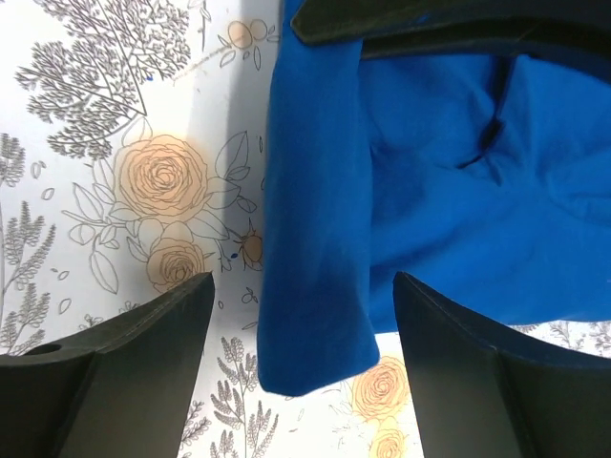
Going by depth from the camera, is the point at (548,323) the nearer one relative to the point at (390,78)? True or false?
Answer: false
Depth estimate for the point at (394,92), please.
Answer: about 8.1 inches
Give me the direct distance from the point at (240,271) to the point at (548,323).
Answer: about 9.6 inches
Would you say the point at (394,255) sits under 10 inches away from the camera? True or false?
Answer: true
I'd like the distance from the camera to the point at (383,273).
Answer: about 8.5 inches
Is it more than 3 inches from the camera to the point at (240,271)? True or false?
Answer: true
